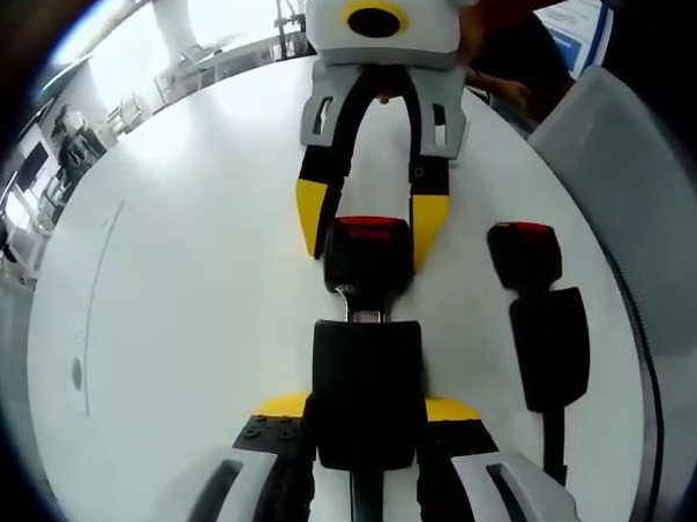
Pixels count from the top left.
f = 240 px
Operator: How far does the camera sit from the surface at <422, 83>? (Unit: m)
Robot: about 0.111 m
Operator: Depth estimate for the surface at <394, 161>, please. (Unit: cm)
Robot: about 20.2 cm
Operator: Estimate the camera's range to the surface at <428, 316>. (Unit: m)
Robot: about 0.137 m
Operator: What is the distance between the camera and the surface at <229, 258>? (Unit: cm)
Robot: about 16.5 cm
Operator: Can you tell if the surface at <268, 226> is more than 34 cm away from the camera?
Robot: no
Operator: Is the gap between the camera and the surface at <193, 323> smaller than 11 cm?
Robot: no
